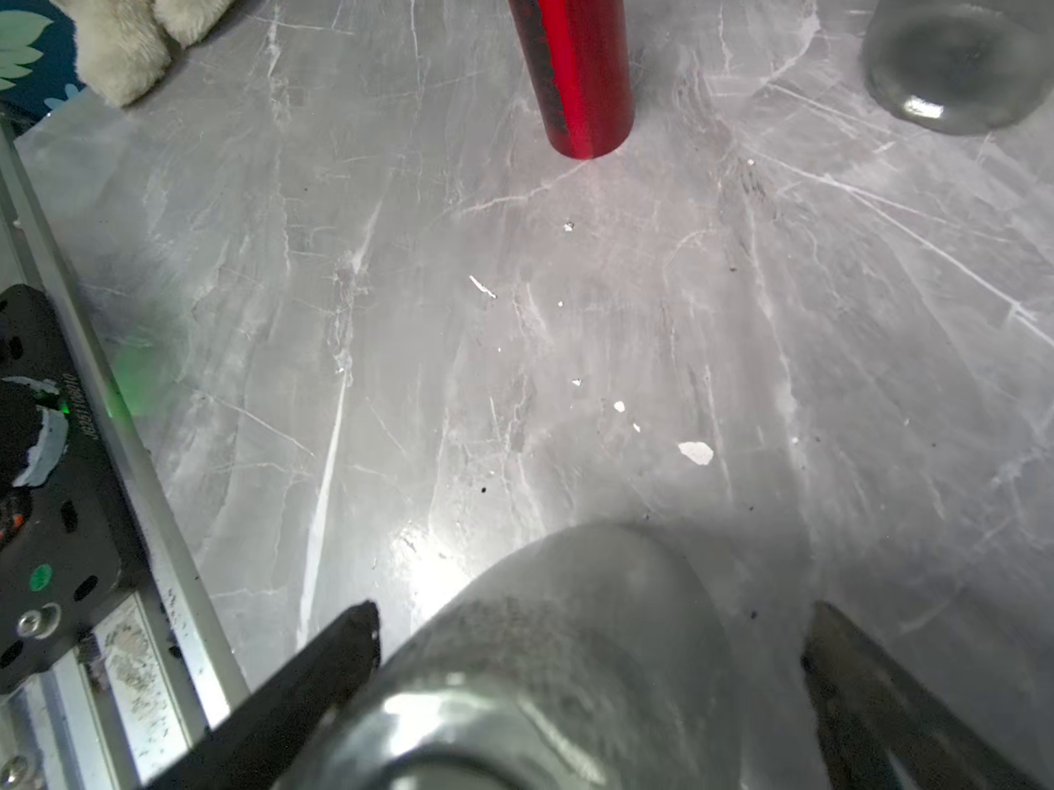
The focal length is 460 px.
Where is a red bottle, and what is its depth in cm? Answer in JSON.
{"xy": [566, 4], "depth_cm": 18.1}
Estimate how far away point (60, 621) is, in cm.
19.0
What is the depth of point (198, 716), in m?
0.18
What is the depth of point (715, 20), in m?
0.26
